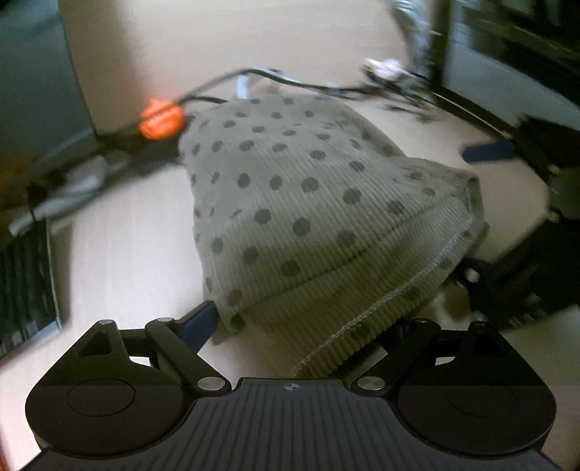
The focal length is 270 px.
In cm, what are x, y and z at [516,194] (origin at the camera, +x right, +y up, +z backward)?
(26.8, 5.3, -23.3)

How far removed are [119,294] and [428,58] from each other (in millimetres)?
560

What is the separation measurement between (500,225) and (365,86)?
296mm

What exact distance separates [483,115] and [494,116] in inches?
0.85

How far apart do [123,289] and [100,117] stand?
0.799 feet

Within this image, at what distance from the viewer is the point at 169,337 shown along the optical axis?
83mm

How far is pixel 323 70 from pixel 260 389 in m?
0.42

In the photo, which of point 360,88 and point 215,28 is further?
point 360,88

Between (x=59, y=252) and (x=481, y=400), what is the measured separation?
0.35m

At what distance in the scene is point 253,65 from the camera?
315 mm

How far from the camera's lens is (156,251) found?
0.21 m

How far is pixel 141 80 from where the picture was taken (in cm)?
26.4

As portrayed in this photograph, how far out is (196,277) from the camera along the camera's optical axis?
19.6 centimetres

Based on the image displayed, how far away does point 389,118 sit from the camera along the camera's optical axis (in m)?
0.34

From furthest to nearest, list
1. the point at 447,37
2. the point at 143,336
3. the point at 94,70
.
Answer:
the point at 447,37
the point at 94,70
the point at 143,336

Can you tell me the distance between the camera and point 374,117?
34.2 centimetres

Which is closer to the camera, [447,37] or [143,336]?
[143,336]

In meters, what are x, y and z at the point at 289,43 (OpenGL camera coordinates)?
(-0.001, 0.275, -0.308)

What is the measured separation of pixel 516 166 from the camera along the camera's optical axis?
0.27 metres

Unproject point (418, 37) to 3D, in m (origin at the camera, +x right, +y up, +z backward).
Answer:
(0.223, 0.350, -0.332)

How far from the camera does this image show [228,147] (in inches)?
7.02

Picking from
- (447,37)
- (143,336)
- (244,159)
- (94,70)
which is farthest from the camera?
(447,37)

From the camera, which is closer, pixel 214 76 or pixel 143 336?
pixel 143 336
